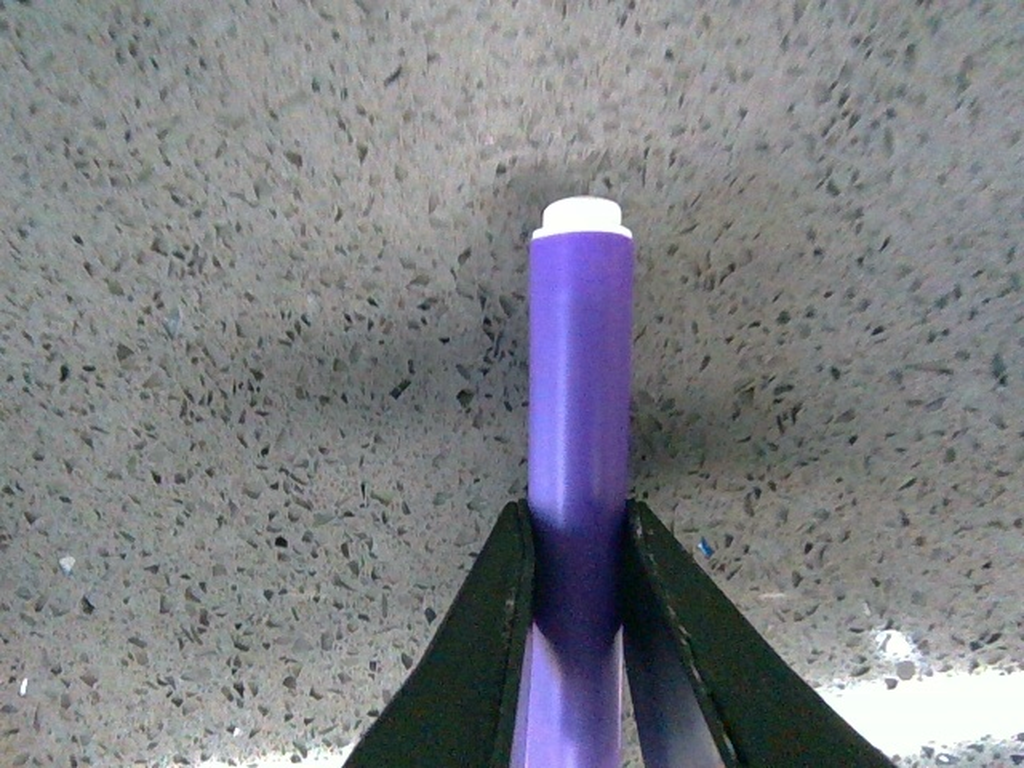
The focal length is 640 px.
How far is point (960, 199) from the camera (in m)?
0.104
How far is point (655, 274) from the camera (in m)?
0.105
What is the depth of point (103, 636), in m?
0.110
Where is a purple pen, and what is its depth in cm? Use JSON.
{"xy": [581, 248], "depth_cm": 8.8}
